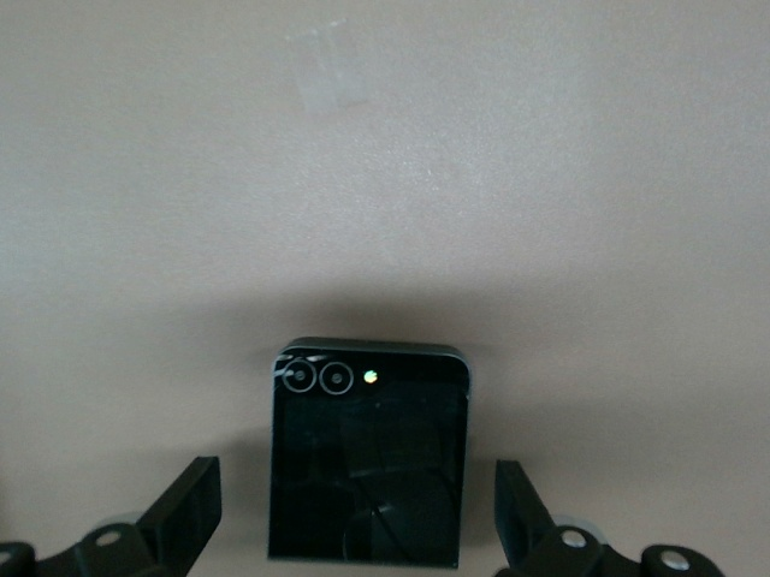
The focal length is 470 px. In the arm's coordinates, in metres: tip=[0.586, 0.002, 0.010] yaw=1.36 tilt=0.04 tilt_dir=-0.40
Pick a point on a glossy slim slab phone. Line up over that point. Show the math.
Glossy slim slab phone: at (369, 415)
Where the gripper would land: (359, 469)
Gap right in the image ≈ 0.005 m
Gap up in the image ≈ 0.021 m
Image right, in the arm's axes = (cos(yaw), sin(yaw)) = (cos(1.36), sin(1.36)) = (0.209, 0.978)
Image up, in the arm's axes = (-sin(yaw), cos(yaw)) = (-0.978, 0.209)
Move = gap right × image right + gap up × image up = 0.005 × (0.209, 0.978) + 0.021 × (-0.978, 0.209) = (-0.019, 0.009) m
Target = tip + move = (0.586, 0.002) + (-0.019, 0.009) = (0.567, 0.011) m
Distance to move = √((-0.019)² + 0.009²) = 0.021 m
Lined up already (within 0.02 m)? 0.021 ≥ 0.02, so no
